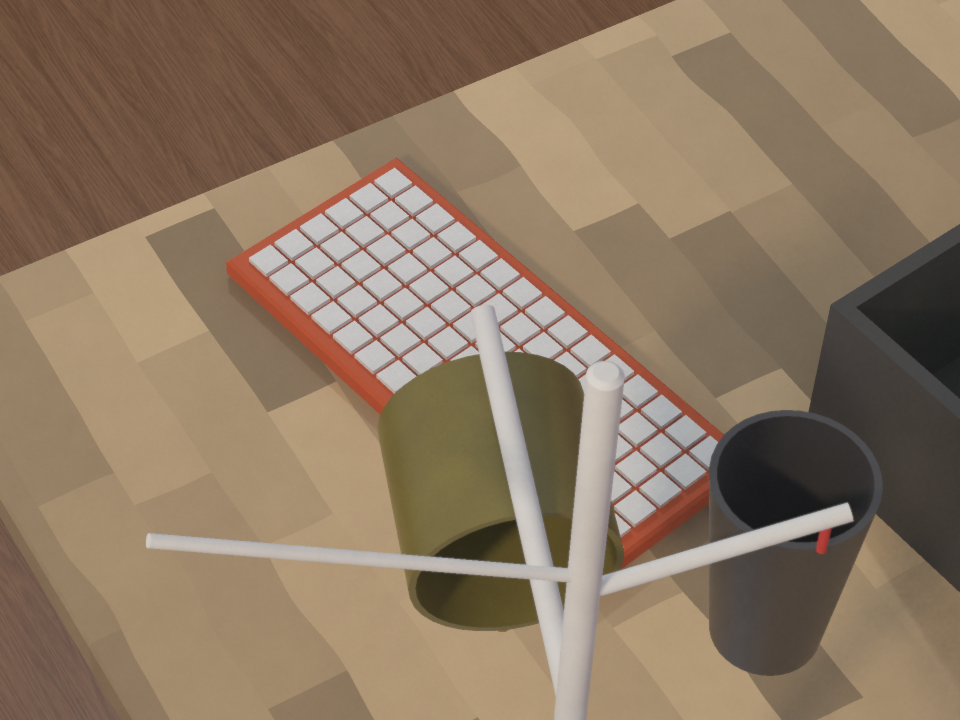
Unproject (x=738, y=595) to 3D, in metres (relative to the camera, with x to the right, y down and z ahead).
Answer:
(0.099, 0.090, 0.963)

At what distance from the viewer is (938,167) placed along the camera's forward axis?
1.54 m

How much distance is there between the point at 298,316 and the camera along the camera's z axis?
1430 mm

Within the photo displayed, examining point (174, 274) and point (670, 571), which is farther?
point (174, 274)

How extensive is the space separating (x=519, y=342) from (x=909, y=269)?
8.98 inches

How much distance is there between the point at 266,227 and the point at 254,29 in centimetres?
102.0

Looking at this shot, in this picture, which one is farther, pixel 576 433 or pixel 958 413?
pixel 958 413

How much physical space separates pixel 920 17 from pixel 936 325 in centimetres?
31.1

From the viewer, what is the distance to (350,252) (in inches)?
57.42

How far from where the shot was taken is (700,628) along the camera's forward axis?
132.0 cm

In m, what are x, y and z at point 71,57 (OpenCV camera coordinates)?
(-0.397, -0.294, 2.445)

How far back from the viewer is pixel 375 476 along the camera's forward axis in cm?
137.8

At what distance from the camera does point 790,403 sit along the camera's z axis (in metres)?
1.42

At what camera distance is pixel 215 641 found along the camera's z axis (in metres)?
1.31

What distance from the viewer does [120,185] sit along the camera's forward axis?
2339 mm

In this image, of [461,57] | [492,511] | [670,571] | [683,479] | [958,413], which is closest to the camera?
[670,571]

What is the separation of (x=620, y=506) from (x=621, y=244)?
20.5 centimetres

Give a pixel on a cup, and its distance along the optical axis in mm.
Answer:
(785,578), 939 mm
